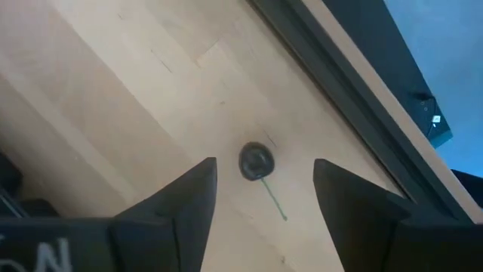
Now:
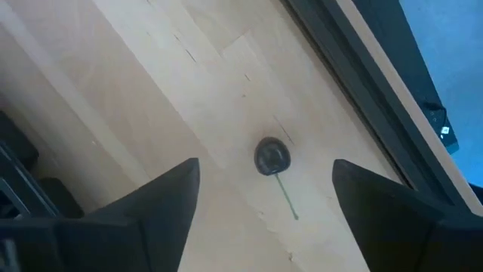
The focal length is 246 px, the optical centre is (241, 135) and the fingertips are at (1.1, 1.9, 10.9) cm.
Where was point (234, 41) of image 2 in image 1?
[208, 49]
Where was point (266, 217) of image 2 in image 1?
[255, 222]
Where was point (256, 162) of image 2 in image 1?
[241, 168]
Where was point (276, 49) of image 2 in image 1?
[250, 53]
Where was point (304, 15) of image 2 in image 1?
[273, 18]
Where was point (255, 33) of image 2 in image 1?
[228, 39]
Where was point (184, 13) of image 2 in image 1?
[156, 25]
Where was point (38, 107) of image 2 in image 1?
[19, 129]
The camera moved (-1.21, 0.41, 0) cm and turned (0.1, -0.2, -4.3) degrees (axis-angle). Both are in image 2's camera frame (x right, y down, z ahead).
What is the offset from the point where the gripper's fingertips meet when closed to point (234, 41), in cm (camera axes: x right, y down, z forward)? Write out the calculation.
Same point in image 1: (208, 49)
Lens distortion: small
Without the rotation = (208, 49) rotated by (-0.1, 0.2, 4.3) degrees = (215, 47)
Disparity in x = 215 - 234 = -19 px
Pixels from centre = 215 - 241 = -26 px
Depth = (focal length · move right - pixels from centre · move ahead) / disparity = (246 · (-1.21) - (-26) · 0) / (-19) = (-297.66 - 0) / (-19) = -297.66 / (-19) = 15.7 cm
Right of the camera = (x - centre x) · depth / focal length = (234 - 241) · 15.7 / 246 = -0.4 cm
Down from the camera = (y - centre y) · depth / focal length = (41 - 135) · 15.7 / 246 = -6.0 cm
From the fingertips = (right, down, depth) - fingertips = (-0.4, -6.0, 15.7) - (1.1, 1.9, 10.9) = (-1.5, -7.9, 4.8) cm
If I closed now, would that point be between the fingertips? no
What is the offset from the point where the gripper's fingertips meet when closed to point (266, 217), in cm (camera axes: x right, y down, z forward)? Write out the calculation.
Same point in image 1: (255, 222)
Lens distortion: small
Without the rotation = (255, 222) rotated by (-0.1, 0.2, 4.3) degrees = (249, 223)
Disparity in x = 249 - 266 = -17 px
Pixels from centre = 249 - 241 = 8 px
Depth = (focal length · move right - pixels from centre · move ahead) / disparity = (246 · (-1.21) - 8 · 0) / (-17) = (-297.66 - 0) / (-17) = -297.66 / (-17) = 17.5 cm
Right of the camera = (x - centre x) · depth / focal length = (266 - 241) · 17.5 / 246 = 1.8 cm
Down from the camera = (y - centre y) · depth / focal length = (217 - 135) · 17.5 / 246 = 5.8 cm
From the fingertips = (right, down, depth) - fingertips = (1.8, 5.8, 17.5) - (1.1, 1.9, 10.9) = (0.7, 3.9, 6.6) cm
If I closed now, would that point be between the fingertips? no
